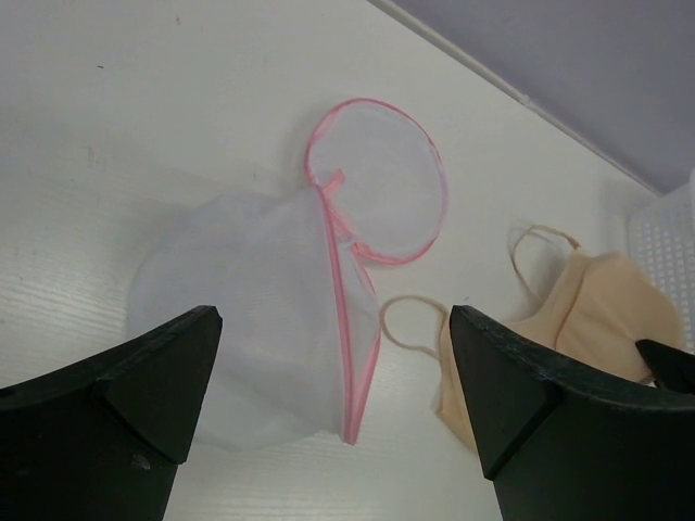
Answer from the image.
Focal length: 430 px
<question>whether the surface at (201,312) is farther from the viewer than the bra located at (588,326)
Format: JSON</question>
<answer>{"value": false}</answer>
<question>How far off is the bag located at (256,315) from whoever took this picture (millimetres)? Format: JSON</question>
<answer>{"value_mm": 266}</answer>
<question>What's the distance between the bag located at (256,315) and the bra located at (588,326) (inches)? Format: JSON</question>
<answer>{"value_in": 14.5}</answer>
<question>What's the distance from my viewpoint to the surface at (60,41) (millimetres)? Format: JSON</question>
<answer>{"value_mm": 307}</answer>
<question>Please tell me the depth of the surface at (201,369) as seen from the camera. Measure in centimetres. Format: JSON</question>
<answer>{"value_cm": 13.4}</answer>
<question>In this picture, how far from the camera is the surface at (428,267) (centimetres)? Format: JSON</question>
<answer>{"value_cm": 43.4}</answer>
